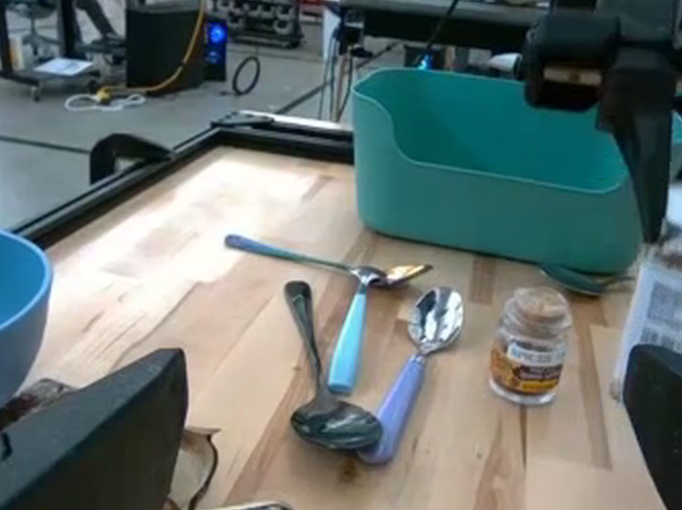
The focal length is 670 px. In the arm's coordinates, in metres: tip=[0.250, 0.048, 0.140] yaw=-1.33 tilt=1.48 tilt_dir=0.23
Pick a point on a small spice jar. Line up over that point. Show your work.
Small spice jar: pixel (531, 345)
Spot straight below the gripper: below the picture
Offset right in the picture ≈ 0.099 m
Offset up in the picture ≈ 0.214 m
Picture right, in the arm's axes = (cos(yaw), sin(yaw)) = (cos(-1.33), sin(-1.33)) = (0.238, -0.971)
Picture up, in the arm's axes = (-sin(yaw), cos(yaw)) = (0.971, 0.238)
Move = offset right × picture right + offset up × picture up = 0.099 × (0.238, -0.971) + 0.214 × (0.971, 0.238) = (0.231, -0.045) m
Goal = tip + move = (0.250, 0.048) + (0.231, -0.045) = (0.481, 0.003) m
Distance to move = √(0.231² + (-0.045)²) = 0.235 m
Lined up to begin with (within 0.02 m)? 0.235 ≥ 0.02, so no
